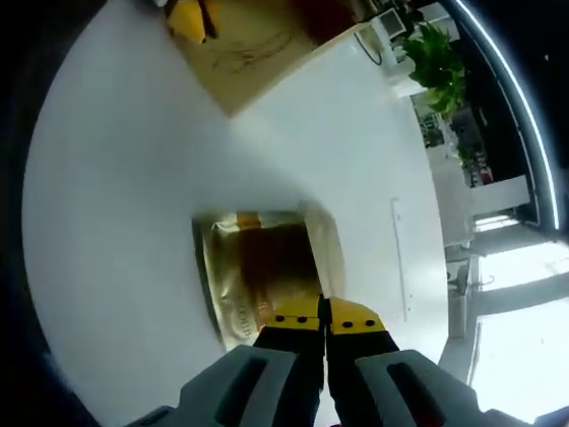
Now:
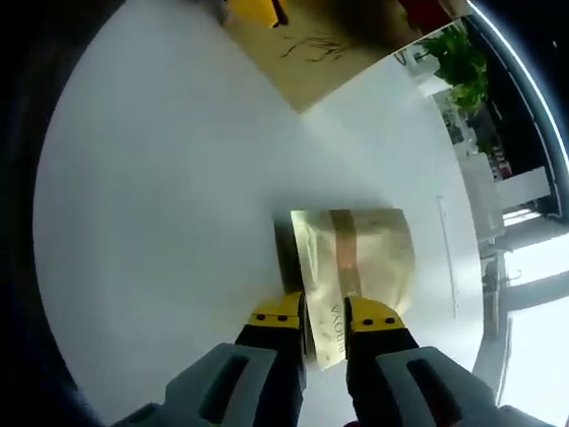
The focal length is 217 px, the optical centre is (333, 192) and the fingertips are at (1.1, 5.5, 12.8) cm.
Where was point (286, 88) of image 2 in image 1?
[218, 96]
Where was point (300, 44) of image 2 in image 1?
[226, 55]
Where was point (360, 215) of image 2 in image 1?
[272, 217]
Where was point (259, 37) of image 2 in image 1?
[198, 48]
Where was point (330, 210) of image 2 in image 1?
[236, 212]
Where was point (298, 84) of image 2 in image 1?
[227, 92]
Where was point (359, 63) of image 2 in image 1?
[281, 69]
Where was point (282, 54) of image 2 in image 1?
[214, 63]
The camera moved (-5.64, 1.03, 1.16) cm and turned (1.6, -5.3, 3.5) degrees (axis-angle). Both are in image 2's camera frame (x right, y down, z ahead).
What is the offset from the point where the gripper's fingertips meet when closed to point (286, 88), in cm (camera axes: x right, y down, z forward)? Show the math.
Same point in image 1: (218, 96)
Lens distortion: too large to triangulate
Depth ≈ 17.0 cm
Right of the camera ≈ -4.1 cm
Down from the camera ≈ -9.0 cm
From the fingertips = (right, down, depth) − fingertips = (-4.1, -9.0, 17.0) − (1.1, 5.5, 12.8) = (-5.2, -14.5, 4.2) cm
Is that point where the fingertips would close? no
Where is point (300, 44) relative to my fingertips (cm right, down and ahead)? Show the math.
Same point in image 1: (226, 55)
Lens distortion: too large to triangulate
Depth ≈ 13.7 cm
Right of the camera ≈ -2.6 cm
Down from the camera ≈ -11.4 cm
From the fingertips = (right, down, depth) − fingertips = (-2.6, -11.4, 13.7) − (1.1, 5.5, 12.8) = (-3.7, -16.9, 0.9) cm
Is that point where the fingertips would close? no
